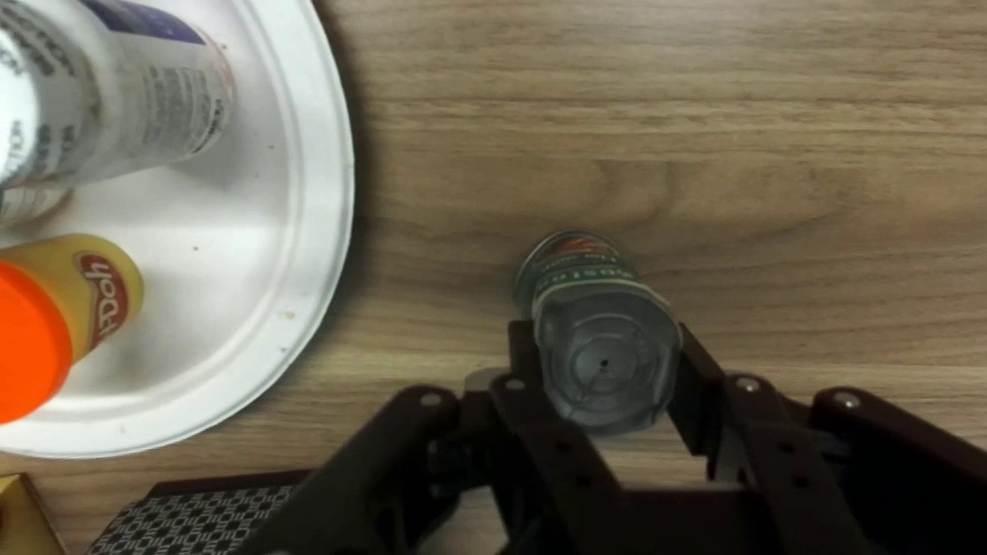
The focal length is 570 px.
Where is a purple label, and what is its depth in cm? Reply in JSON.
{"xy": [149, 28], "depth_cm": 14.5}
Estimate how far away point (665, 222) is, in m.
0.205
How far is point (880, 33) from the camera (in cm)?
18.5
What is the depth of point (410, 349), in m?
0.220
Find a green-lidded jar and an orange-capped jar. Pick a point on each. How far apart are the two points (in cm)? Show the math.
Green-lidded jar: at (608, 332), depth ≈ 14.6 cm
Orange-capped jar: at (70, 276), depth ≈ 17.1 cm
Gap in the image plane ≈ 15.8 cm
Depth gap = 17.1 - 14.6 = 2.5 cm
Total distance = √(gap in the image plane² + depth gap²) = √(15.8² + 2.5²) = 16.0 cm
